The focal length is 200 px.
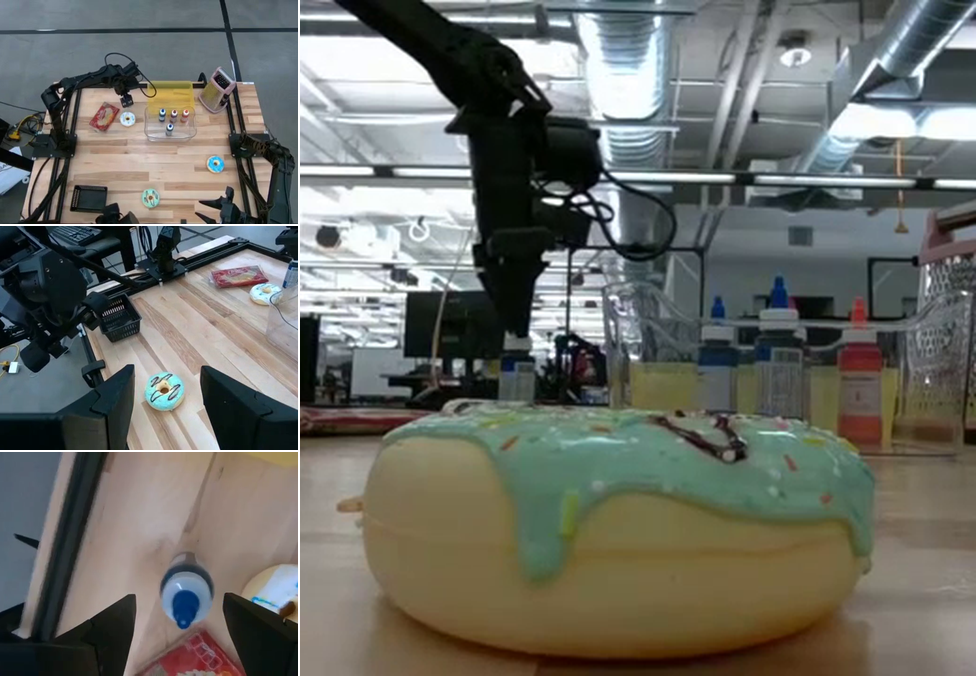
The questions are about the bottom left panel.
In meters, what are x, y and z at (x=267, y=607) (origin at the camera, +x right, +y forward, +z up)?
(0.101, 0.163, -0.037)

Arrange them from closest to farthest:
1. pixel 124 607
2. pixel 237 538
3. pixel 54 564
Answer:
pixel 124 607, pixel 237 538, pixel 54 564

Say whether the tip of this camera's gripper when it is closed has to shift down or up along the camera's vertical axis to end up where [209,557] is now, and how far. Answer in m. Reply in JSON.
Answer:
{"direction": "up", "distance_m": 0.026}

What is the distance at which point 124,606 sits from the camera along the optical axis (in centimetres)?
8.8

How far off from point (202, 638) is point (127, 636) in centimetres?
13.3

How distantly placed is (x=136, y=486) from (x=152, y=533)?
0.048 metres

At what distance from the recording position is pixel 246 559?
0.187m

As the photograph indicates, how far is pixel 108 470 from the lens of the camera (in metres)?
0.200

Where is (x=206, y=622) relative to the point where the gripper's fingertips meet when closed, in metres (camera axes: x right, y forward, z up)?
(0.042, 0.098, -0.042)

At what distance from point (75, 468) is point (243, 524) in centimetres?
16.5

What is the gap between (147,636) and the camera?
22.2 cm

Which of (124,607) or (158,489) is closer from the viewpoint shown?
(124,607)

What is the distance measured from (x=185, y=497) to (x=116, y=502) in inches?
2.72

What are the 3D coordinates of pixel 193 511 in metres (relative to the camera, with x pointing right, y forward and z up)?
(0.043, 0.190, 0.050)

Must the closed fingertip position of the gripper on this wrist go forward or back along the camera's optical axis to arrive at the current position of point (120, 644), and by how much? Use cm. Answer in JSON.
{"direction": "back", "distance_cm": 2.9}

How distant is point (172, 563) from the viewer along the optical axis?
0.662ft

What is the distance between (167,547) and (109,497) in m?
0.076

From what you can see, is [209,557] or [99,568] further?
[99,568]

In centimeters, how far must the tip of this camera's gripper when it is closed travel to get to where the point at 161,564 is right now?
9.9

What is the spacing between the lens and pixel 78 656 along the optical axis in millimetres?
49

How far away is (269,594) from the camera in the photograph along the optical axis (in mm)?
162

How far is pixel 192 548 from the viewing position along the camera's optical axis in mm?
196

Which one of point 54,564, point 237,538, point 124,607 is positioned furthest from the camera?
point 54,564

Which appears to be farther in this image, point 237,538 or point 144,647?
point 144,647

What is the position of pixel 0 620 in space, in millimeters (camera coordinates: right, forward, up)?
(-169, 241, -65)

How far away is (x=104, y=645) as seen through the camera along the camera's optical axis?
0.210 feet

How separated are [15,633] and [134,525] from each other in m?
0.180
